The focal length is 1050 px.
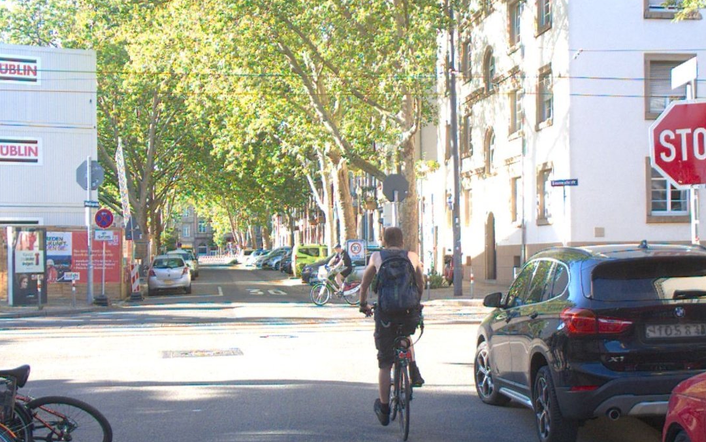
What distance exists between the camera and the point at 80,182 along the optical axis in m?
39.6

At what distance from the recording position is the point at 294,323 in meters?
25.0

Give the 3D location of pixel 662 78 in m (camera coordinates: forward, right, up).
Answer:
(34.78, 10.18, 4.44)

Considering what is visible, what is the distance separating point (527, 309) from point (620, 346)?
5.75 ft

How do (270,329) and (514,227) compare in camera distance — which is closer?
(270,329)

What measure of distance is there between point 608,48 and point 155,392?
82.6 ft

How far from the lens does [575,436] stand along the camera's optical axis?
28.1 ft

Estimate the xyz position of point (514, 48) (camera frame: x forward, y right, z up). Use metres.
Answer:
(39.69, 6.06, 6.13)

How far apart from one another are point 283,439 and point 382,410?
1.02 m

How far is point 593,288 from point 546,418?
1.18m

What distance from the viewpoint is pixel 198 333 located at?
21802 millimetres

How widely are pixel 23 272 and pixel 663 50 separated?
21.7m

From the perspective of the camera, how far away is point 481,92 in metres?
44.6

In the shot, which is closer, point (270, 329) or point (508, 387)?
point (508, 387)

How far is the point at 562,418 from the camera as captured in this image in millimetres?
8454

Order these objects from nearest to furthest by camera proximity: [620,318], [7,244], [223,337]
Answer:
[620,318] < [223,337] < [7,244]

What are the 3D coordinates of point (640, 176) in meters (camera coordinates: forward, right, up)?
(34.32, 9.35, 1.37)

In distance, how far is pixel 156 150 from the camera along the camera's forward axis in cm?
7636

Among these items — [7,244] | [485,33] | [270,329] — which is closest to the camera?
[270,329]

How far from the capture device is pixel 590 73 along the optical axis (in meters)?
34.2

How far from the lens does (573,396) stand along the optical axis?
8.21 m

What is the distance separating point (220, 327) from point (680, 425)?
59.3 feet
